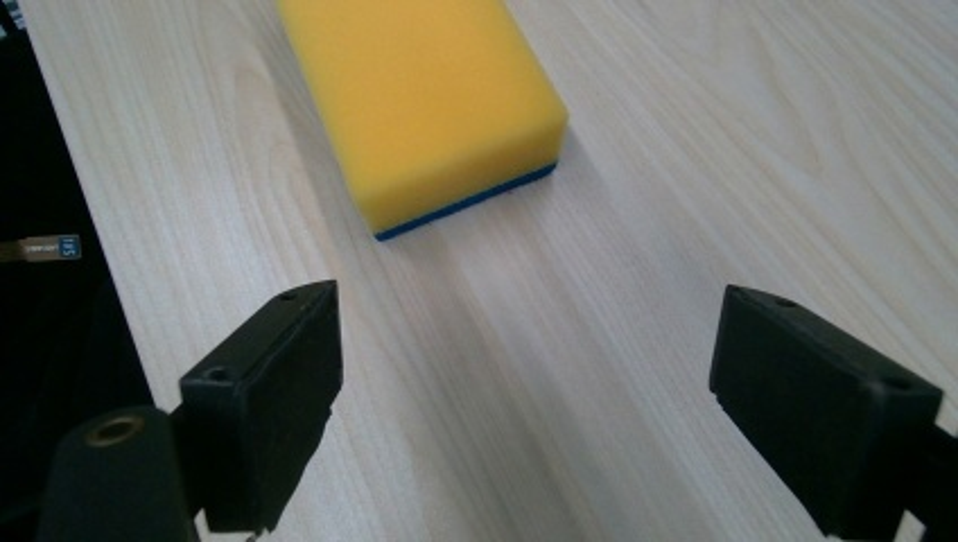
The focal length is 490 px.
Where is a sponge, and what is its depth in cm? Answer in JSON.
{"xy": [419, 95], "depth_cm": 14.7}
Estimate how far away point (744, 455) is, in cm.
15.1
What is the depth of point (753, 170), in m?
0.177
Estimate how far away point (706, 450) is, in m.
0.151
